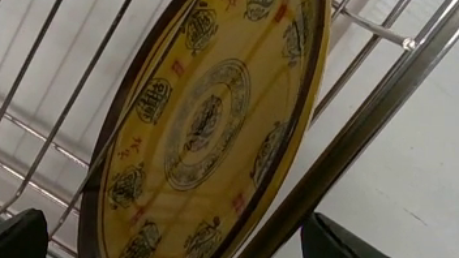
How much approach distance remains between the fingertips and the yellow plate at (189, 176)? (Unit: centimeters) No need to be exact.
Answer:
4 centimeters.
